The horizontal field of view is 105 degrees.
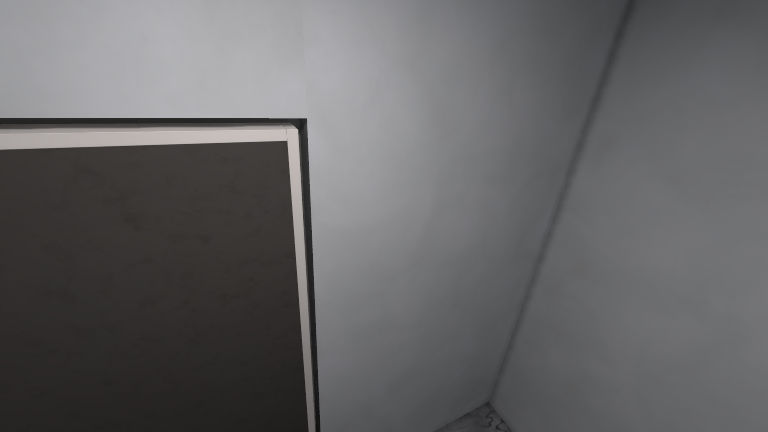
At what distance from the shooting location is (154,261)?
2.520ft

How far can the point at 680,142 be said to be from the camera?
1080 millimetres

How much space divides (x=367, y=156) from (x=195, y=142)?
0.45m

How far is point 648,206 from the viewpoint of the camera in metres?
1.19

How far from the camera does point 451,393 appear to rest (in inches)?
74.64

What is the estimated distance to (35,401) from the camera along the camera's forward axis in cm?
78.2

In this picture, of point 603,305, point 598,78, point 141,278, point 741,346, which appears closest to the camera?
point 141,278

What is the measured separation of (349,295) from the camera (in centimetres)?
113.9

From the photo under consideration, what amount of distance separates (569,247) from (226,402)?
1.66m

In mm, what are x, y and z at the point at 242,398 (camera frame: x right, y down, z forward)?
(-526, 679, 1103)

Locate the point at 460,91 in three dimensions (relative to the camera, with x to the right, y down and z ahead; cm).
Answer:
(25.2, -41.0, 97.8)

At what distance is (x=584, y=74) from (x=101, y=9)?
1.51 meters

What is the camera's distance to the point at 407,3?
31.05 inches

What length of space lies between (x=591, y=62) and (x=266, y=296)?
1.52 metres

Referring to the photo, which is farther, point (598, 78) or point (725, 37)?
point (598, 78)

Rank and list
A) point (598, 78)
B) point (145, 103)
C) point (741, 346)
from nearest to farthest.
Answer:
point (145, 103), point (741, 346), point (598, 78)

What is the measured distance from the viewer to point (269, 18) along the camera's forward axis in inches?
26.39

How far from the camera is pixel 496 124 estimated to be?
110.9 centimetres

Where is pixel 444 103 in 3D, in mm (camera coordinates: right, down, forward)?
(198, -368, 969)

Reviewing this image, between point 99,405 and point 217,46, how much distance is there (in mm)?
1057

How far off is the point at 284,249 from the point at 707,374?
5.246ft

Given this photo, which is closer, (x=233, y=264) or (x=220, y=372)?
(x=233, y=264)

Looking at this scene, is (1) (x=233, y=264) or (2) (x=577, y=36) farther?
(2) (x=577, y=36)
